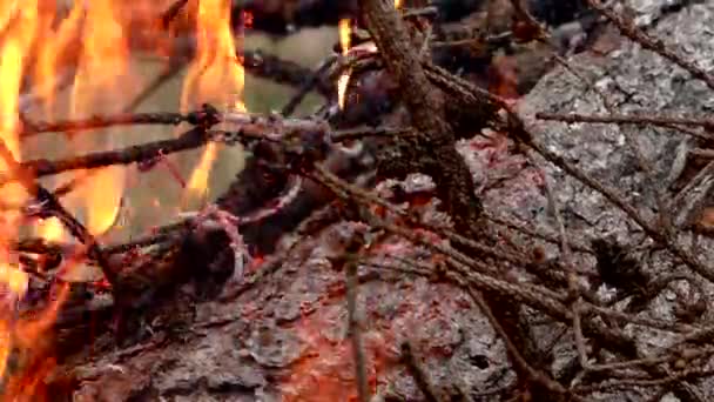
Q: Is it the dry stick seen at x=106, y=122 or the spot at pixel x=102, y=194 that's farther from the camera?
A: It would be the spot at pixel x=102, y=194.
Q: Tell me which of the spot at pixel x=277, y=273 and the spot at pixel x=431, y=128 is more distant from the lens.
A: The spot at pixel x=277, y=273 is the more distant one.
Q: What's the length of the vector from the dry stick seen at x=106, y=122 to the spot at pixel x=288, y=282, in cm?
A: That's roughly 30 centimetres.
Q: From this vantage point, how far off is the spot at pixel x=288, y=282, in cm?
A: Somewhere near 128 centimetres.
Q: How far is the spot at pixel x=277, y=273 located from the spot at pixel x=431, y=128, in cm?
A: The distance is about 27 centimetres.
